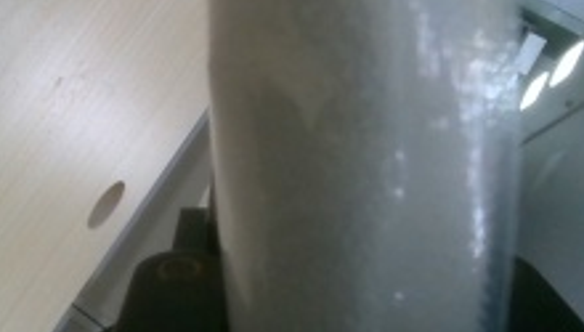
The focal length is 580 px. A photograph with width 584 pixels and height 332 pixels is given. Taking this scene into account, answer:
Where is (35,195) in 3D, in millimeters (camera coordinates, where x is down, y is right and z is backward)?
(20, -176, -385)

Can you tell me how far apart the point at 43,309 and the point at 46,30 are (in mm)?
310

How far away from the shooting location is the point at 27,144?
0.341m

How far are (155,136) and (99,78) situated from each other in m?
0.170

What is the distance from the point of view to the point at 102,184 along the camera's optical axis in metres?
0.487

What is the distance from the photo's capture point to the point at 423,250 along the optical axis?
0.196ft

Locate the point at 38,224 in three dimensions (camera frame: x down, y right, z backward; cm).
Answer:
(4.3, -18.6, -41.1)

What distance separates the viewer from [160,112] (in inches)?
20.93

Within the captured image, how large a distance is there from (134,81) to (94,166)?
7.6 centimetres

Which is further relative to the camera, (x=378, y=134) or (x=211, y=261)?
(x=211, y=261)

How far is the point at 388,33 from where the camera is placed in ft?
0.182

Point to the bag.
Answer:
[365, 142]

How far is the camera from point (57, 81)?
335mm

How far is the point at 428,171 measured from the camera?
0.058 m

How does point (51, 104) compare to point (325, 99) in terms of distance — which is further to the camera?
point (51, 104)

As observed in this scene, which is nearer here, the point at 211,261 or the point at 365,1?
the point at 365,1

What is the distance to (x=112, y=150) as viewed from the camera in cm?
46.8

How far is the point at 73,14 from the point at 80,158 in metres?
0.138
